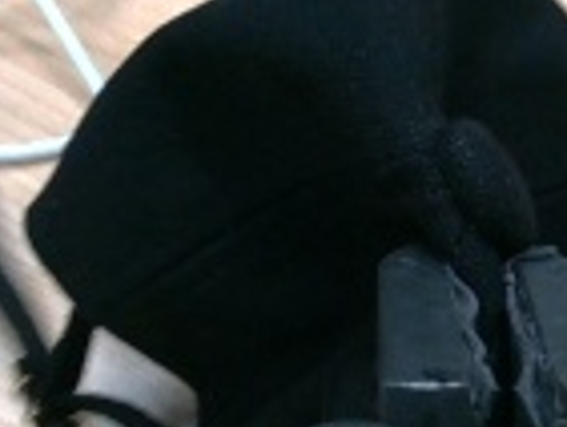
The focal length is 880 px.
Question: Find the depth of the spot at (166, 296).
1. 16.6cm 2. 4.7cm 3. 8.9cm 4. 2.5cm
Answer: 1

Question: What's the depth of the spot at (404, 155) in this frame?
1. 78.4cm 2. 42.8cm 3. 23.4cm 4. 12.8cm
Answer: 4

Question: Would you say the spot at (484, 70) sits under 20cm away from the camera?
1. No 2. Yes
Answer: 2

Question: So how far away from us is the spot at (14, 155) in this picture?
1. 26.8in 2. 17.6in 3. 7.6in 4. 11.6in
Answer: 4

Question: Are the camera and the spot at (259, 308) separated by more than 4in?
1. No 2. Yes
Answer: 2

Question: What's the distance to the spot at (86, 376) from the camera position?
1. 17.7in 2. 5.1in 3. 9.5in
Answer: 3

